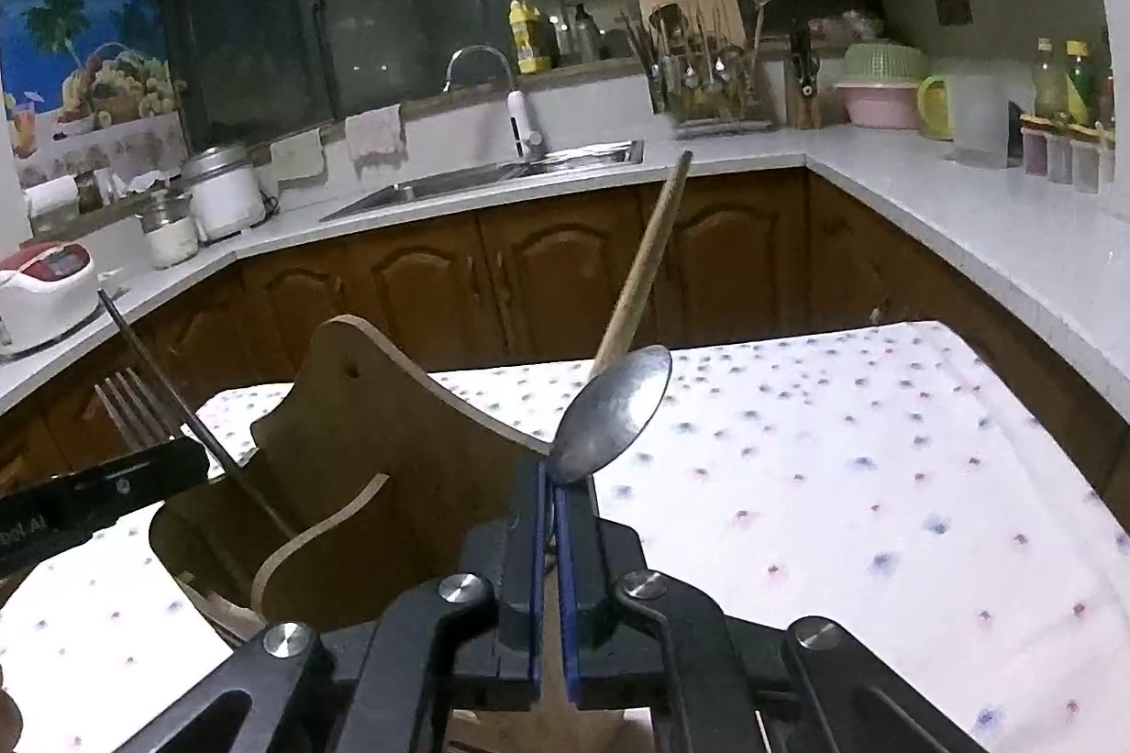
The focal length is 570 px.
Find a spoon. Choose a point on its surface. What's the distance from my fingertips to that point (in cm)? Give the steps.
Where the fingertips would meet: at (546, 484), depth ≈ 12.9 cm
Spoon: at (618, 401), depth ≈ 11.5 cm
Ahead = object depth - fingertip depth = 11.5 - 12.9 = -1.4 cm
Right of the fingertips ≈ 1.5 cm
Down from the fingertips ≈ -2.2 cm
Total distance = sqrt(ahead^2 + right^2 + down^2) = sqrt((-1.4)^2 + 1.5^2 + (-2.2)^2) = 3.0 cm
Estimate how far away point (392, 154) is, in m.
1.743
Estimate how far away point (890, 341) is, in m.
0.418
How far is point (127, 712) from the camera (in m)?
0.202
